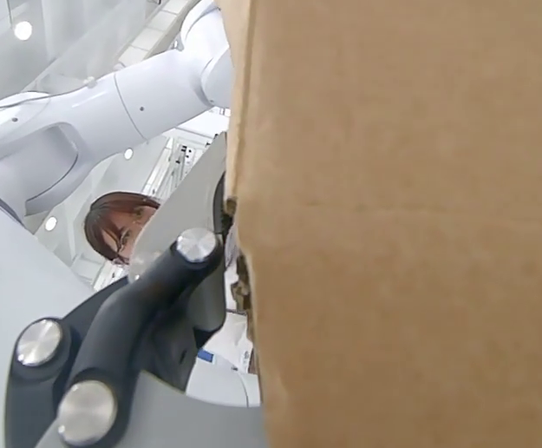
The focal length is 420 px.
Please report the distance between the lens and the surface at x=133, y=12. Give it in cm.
~607cm.
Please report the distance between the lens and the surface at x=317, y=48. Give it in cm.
~8cm.
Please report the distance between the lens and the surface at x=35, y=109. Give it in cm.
~43cm.
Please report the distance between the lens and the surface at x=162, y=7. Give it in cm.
~636cm.
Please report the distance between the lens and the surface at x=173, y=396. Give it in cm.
~7cm.
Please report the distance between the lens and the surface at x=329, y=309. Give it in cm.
~6cm.
